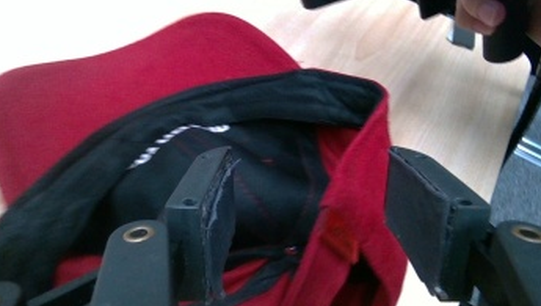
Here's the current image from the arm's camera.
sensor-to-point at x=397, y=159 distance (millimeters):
93
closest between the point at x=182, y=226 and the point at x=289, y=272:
point at x=182, y=226
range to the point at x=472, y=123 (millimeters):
260
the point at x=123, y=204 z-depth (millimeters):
182
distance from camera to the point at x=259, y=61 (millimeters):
235
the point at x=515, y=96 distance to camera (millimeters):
281
